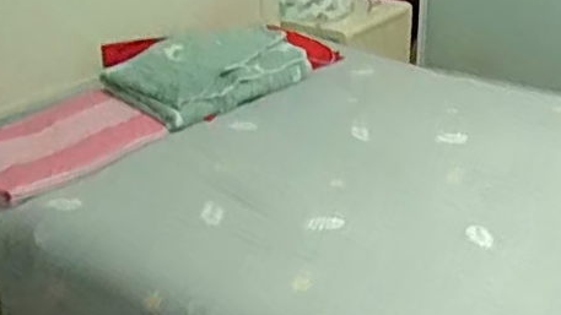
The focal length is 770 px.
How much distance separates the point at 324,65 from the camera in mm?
2520

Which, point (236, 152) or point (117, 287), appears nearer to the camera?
point (117, 287)

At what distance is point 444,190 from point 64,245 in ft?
2.900

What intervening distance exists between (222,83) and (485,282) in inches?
40.07

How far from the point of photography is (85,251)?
1.756 metres

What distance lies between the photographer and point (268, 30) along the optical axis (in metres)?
2.366

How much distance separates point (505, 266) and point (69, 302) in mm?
967

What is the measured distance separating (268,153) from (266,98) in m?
0.294

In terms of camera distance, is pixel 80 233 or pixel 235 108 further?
pixel 235 108

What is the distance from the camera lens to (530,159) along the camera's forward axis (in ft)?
6.494

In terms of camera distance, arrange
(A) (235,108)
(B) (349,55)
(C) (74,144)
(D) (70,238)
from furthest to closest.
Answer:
(B) (349,55), (A) (235,108), (C) (74,144), (D) (70,238)

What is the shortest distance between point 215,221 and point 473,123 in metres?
0.882

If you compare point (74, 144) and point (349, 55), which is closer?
point (74, 144)

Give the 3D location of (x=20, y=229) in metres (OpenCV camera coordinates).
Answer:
(-0.569, 0.158, 1.725)

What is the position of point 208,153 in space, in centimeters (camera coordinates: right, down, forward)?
(-18.3, -1.0, 196.3)

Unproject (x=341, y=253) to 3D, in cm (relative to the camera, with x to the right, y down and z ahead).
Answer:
(12.8, 19.9, 160.2)

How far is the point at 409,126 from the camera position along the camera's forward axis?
2.132m

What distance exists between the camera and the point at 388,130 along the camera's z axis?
2.095 meters

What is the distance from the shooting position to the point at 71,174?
1.866 metres

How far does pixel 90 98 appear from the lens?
81.76 inches

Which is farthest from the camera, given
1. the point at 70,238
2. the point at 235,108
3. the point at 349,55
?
the point at 349,55

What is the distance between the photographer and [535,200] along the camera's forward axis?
1.761 m

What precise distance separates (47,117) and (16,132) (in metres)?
0.094
